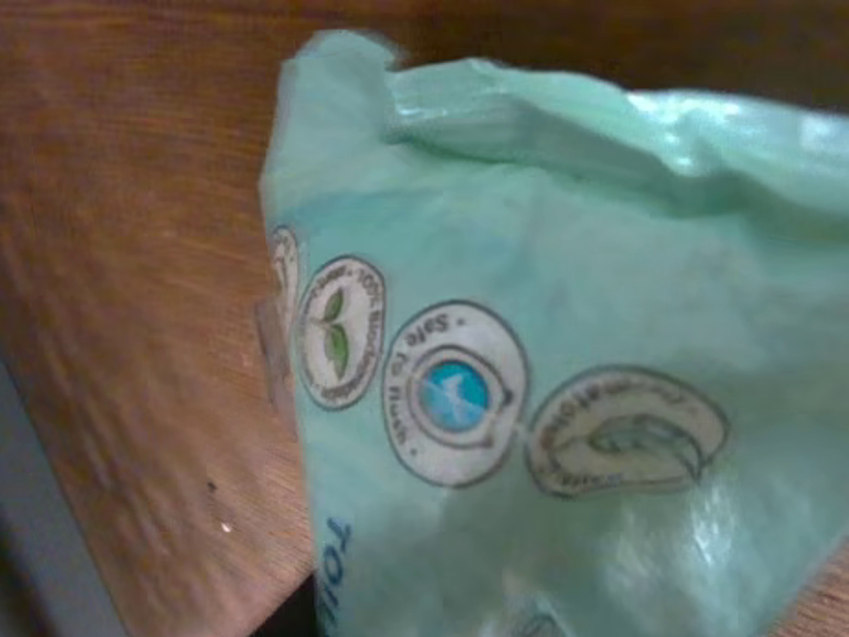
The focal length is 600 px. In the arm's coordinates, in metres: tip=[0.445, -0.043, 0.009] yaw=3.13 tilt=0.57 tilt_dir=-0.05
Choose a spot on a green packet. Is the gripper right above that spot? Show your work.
Green packet: at (659, 303)
Where the gripper would land: (539, 499)
Offset right in the picture ≈ 0.020 m
Offset up in the picture ≈ 0.046 m
Picture right, in the arm's axes = (cos(yaw), sin(yaw)) = (cos(3.13), sin(3.13)) = (-1.000, 0.012)
Picture up, in the arm's axes = (-sin(yaw), cos(yaw)) = (-0.012, -1.000)
Move = offset right × picture right + offset up × picture up = 0.020 × (-1.000, 0.012) + 0.046 × (-0.012, -1.000) = (-0.021, -0.046) m
Goal = tip + move = (0.445, -0.043) + (-0.021, -0.046) = (0.424, -0.089) m
Length of the move = √((-0.021)² + (-0.046)²) = 0.051 m
Lined up (within 0.02 m)? 0.051 ≥ 0.02, so no
